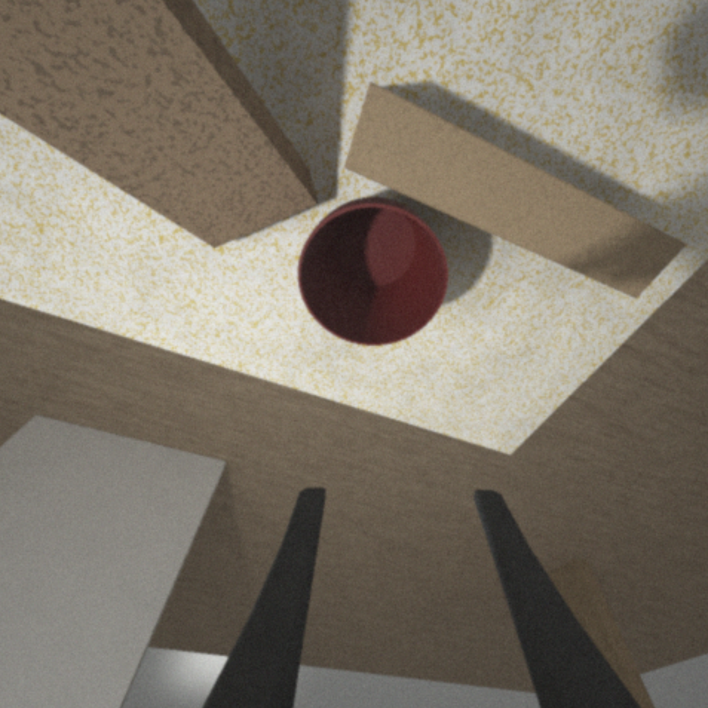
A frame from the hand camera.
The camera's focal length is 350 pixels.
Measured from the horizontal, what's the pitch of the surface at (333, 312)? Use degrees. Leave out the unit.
83

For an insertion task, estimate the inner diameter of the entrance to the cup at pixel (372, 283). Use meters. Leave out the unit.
0.086

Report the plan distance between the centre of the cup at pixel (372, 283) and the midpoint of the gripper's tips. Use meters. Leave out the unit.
0.012

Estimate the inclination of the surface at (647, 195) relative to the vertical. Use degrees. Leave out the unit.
90

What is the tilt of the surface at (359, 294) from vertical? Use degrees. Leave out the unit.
16

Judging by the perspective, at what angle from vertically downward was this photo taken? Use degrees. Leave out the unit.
35

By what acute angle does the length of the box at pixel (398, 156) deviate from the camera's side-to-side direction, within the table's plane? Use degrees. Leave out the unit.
20

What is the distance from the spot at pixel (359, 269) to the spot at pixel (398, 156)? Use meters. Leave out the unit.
0.103

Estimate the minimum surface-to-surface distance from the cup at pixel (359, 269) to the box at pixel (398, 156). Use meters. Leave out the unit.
0.006

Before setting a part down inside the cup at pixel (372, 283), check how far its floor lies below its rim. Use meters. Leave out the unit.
0.066

